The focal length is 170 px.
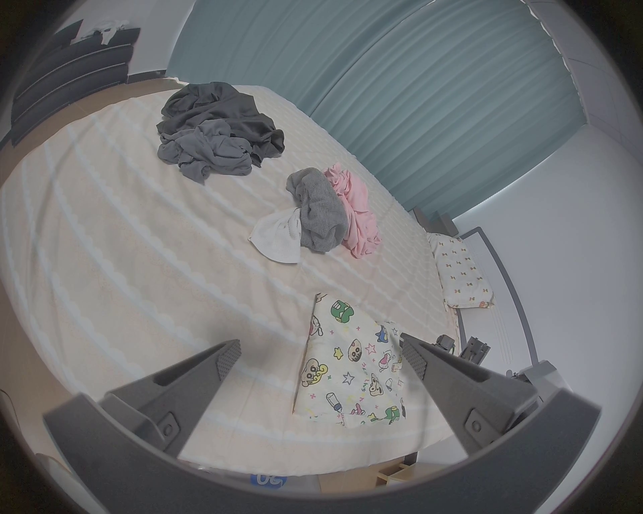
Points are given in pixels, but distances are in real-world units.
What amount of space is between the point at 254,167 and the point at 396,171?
4.541 ft

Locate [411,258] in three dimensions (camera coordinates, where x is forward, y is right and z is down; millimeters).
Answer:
(820, 460, 8)

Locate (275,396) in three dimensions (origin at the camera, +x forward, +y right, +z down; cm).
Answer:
(21.2, -6.8, 20.9)

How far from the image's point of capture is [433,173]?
1295 mm

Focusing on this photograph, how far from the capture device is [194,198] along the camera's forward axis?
27.2 centimetres

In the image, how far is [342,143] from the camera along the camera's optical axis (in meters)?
1.294

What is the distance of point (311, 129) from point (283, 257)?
898 millimetres

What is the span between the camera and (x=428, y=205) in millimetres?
1550

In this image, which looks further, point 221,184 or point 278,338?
point 221,184

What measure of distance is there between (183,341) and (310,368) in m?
0.189

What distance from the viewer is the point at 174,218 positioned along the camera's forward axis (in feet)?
0.769

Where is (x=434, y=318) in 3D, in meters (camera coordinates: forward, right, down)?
(0.704, 0.538, 0.292)

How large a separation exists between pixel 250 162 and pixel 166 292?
343mm

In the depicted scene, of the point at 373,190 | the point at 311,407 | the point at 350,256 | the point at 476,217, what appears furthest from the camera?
the point at 476,217

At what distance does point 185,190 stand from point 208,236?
11.3cm

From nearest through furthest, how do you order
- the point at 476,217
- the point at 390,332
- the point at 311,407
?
1. the point at 311,407
2. the point at 390,332
3. the point at 476,217

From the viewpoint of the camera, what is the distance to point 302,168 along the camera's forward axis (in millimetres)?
561

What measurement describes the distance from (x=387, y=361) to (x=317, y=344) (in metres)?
0.209

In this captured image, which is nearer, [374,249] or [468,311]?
[374,249]

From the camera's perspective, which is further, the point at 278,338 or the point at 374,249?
the point at 374,249

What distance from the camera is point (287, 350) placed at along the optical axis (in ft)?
0.857

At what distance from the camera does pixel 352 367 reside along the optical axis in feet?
0.931

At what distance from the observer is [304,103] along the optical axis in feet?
3.537
